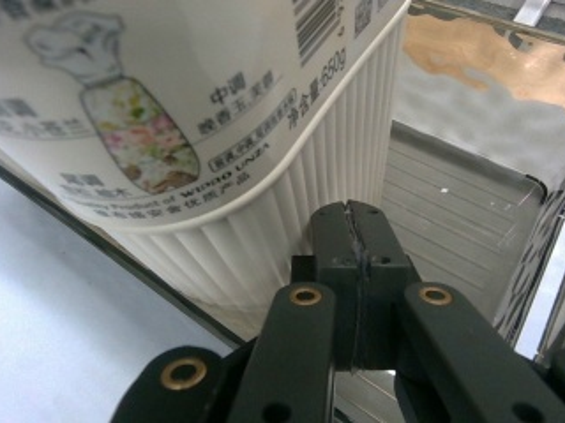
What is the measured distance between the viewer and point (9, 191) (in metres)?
0.231

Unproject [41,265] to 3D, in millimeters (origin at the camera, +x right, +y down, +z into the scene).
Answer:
(-122, 27, 203)

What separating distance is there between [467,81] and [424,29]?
3.1 centimetres

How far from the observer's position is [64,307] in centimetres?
19.0

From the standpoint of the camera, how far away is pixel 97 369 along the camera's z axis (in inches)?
6.81

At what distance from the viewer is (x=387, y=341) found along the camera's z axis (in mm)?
78

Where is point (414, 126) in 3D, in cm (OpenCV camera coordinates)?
(7.5, -4.9, 21.2)

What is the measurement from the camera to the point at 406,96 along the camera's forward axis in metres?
0.199

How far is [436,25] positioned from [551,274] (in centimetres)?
12.2

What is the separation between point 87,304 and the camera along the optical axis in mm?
189

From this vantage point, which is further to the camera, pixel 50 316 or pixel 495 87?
pixel 50 316

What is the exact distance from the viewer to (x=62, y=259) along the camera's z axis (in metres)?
0.203

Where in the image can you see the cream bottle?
[158,113]

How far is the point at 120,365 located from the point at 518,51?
0.213 m

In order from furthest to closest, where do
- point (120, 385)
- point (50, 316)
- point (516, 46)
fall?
1. point (50, 316)
2. point (120, 385)
3. point (516, 46)

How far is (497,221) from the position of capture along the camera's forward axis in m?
0.180

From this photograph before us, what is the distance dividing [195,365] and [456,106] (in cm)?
17.8

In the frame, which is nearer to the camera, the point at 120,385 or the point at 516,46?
the point at 516,46
